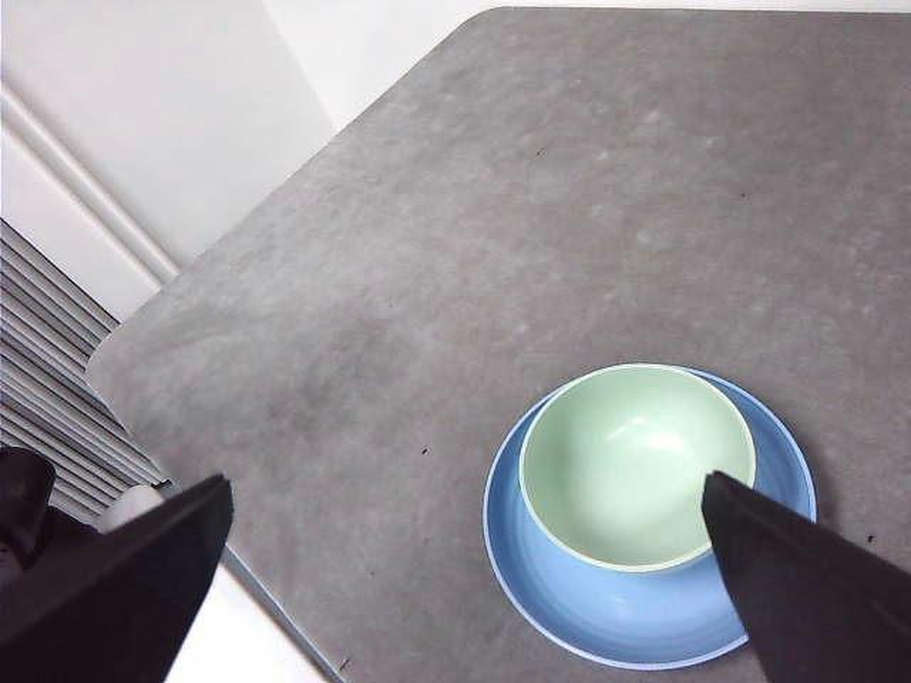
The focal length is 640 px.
**Question:** What side-to-side motion aligns the claw with the plate located at column 641, row 619? Roughly is fine. Use a full sentence.
**Answer:** The off-center distance of the plate located at column 641, row 619 from the gripper centerline is 10 centimetres right.

**Question:** In the camera's picture, would you move the gripper up or down to point at the plate located at column 641, row 619? Use a full sentence.
**Answer:** As shown by the wrist cam, the gripper reaches the plate located at column 641, row 619 in aim by moving down.

**Question:** After going 40 centimetres forward, am I still short of the plate located at column 641, row 619?
**Answer:** no

